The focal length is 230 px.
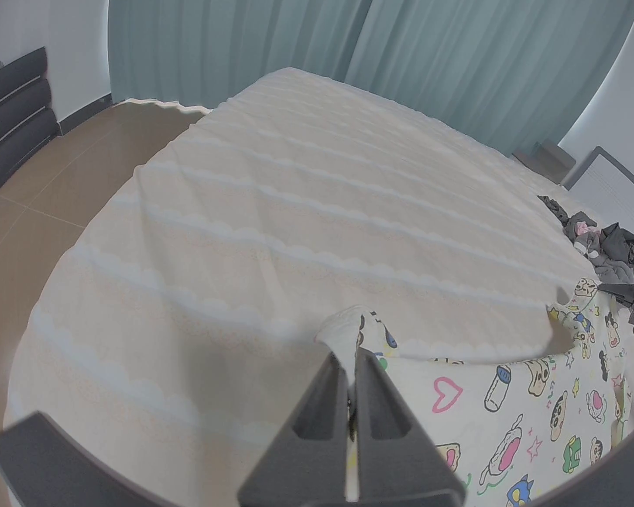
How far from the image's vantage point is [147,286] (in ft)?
0.544

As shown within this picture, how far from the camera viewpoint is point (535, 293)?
0.264m

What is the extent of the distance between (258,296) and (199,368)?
71mm

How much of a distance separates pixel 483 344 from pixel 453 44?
1.413m

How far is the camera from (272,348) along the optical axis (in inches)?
6.41

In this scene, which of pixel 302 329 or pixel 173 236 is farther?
pixel 173 236

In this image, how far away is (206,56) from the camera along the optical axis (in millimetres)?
979

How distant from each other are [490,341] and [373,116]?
628 millimetres

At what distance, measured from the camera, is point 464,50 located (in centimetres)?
75.4

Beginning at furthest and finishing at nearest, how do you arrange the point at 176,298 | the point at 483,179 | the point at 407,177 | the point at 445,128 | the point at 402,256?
the point at 445,128 → the point at 483,179 → the point at 407,177 → the point at 402,256 → the point at 176,298

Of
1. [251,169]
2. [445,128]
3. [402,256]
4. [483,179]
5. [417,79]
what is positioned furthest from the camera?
[417,79]

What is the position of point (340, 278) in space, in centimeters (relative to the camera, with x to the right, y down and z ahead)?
(2.2, 2.4, 21.4)

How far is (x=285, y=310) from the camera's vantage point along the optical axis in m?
0.184

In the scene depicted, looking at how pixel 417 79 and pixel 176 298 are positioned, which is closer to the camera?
pixel 176 298

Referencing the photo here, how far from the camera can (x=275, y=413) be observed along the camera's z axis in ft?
0.442

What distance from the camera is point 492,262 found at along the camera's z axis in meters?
0.285

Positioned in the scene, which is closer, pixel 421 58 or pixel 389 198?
pixel 389 198

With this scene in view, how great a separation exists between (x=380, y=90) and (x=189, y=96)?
3.987ft

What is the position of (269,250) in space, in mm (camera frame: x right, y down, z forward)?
(-45, -3, 216)

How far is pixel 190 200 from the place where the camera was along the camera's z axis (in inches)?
9.14

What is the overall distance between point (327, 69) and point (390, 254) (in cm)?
122.3

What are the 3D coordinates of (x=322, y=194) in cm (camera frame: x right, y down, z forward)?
(0.6, -7.7, 28.8)

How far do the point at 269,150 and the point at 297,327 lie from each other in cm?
27.0
